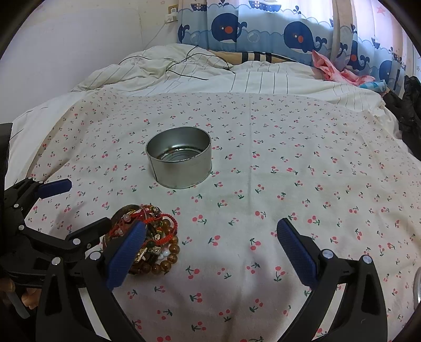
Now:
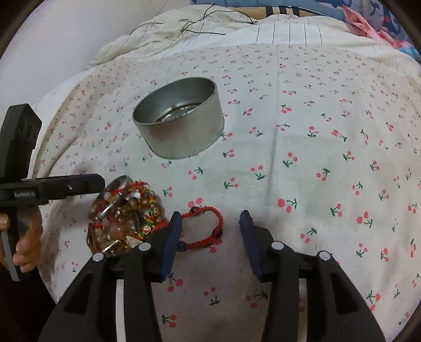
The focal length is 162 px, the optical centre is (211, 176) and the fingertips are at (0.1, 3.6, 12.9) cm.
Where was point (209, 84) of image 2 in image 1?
[202, 134]
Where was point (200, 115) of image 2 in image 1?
[202, 159]
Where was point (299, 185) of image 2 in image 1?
[267, 203]
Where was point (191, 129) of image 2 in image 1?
[193, 168]
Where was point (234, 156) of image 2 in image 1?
[222, 186]
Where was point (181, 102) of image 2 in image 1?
[177, 145]
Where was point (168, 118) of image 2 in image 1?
[168, 157]
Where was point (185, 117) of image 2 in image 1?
[192, 159]
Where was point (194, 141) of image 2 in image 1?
[194, 176]
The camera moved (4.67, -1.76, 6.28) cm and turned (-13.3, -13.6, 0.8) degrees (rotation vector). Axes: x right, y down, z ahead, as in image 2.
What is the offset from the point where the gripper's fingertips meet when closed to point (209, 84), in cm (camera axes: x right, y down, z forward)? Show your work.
In image 1: (202, 134)
Lens distortion: noticeable, but triangulation still works here
With the camera's turn undone = (202, 134) rotated by (13.3, 13.6, -0.8) degrees = (241, 89)
Parallax in x = 241 - 209 = 32 px
Pixels from centre = 241 - 211 = 30 px
Depth = (focal length · move right - pixels from centre · move ahead) / parallax = (162 · 4.67 - 30 · 6.28) / 32 = (756.54 - 188.4) / 32 = 568.14 / 32 = 17.8 cm
Right of the camera ≈ -0.3 cm
Down from the camera ≈ -11.4 cm
Offset = (right, down, depth) - fingertips = (-0.3, -11.4, 17.8) - (0.1, 3.6, 12.9) = (-0.4, -15.0, 4.9) cm
Between the fingers? no
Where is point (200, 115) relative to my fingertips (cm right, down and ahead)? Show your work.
In image 1: (202, 159)
Lens distortion: small
With the camera's turn undone = (202, 159) rotated by (13.3, 13.6, -0.8) degrees = (241, 118)
Parallax in x = 241 - 200 = 41 px
Pixels from centre = 241 - 211 = 30 px
Depth = (focal length · move right - pixels from centre · move ahead) / parallax = (162 · 4.67 - 30 · 6.28) / 41 = (756.54 - 188.4) / 41 = 568.14 / 41 = 13.9 cm
Right of the camera ≈ -0.9 cm
Down from the camera ≈ -5.5 cm
Offset = (right, down, depth) - fingertips = (-0.9, -5.5, 13.9) - (0.1, 3.6, 12.9) = (-1.0, -9.1, 1.0) cm
Between the fingers? no
